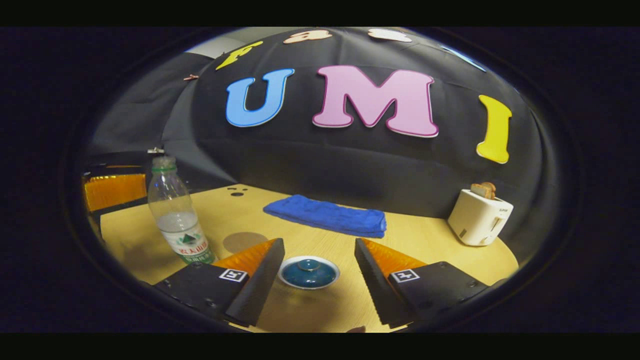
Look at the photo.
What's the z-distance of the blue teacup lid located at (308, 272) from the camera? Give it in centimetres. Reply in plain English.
Roughly 20.1 cm from the viewpoint.

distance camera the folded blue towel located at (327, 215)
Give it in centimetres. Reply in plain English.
That's 46.8 cm.

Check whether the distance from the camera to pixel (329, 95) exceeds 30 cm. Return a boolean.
true

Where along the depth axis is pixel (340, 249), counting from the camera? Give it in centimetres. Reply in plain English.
It's roughly 32.0 cm from the lens.

